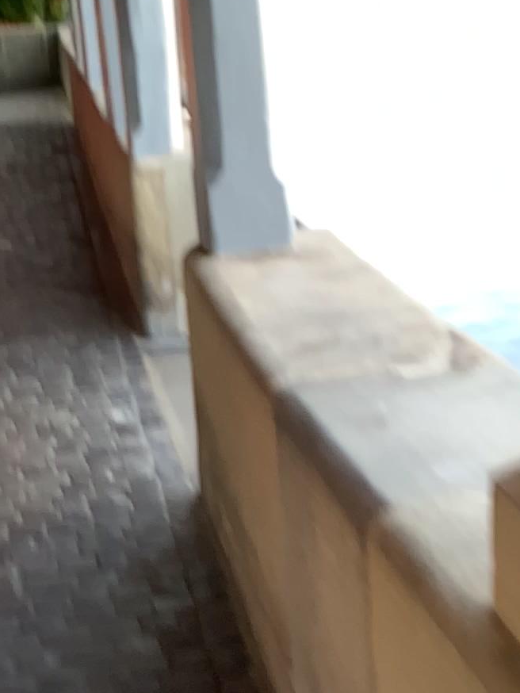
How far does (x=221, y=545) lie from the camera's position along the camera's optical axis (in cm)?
306

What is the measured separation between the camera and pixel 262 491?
243cm

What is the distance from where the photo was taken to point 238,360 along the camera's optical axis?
2515 millimetres

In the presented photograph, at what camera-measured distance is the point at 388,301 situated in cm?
276

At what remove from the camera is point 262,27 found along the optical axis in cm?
362

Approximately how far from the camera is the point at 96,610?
9.89ft

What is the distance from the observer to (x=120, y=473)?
12.6 feet

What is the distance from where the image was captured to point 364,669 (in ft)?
6.02

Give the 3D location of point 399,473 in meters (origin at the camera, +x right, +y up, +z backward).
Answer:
(0.20, -0.18, -1.85)

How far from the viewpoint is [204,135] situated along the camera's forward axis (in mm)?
3173
